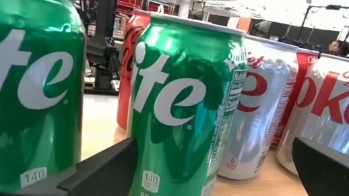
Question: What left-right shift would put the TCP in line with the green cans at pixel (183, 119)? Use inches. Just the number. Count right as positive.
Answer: -0.6

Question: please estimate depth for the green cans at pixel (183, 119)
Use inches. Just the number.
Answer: 4.4

